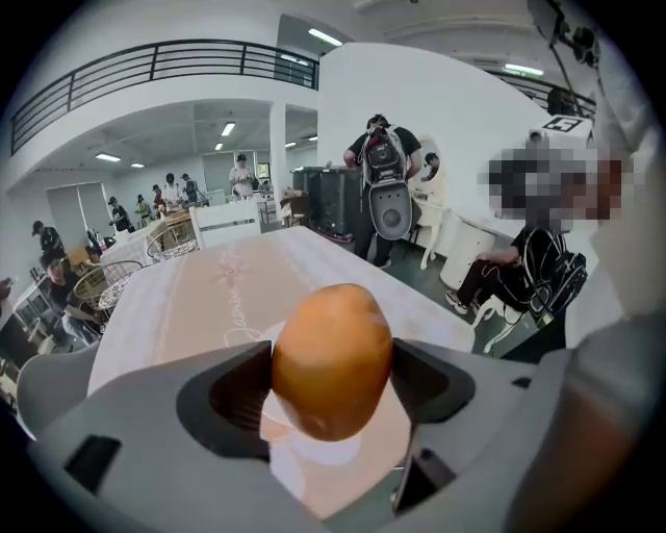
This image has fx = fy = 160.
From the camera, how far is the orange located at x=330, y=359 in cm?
~6 centimeters

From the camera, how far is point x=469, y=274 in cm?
~108 centimeters

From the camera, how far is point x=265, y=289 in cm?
~33 centimeters

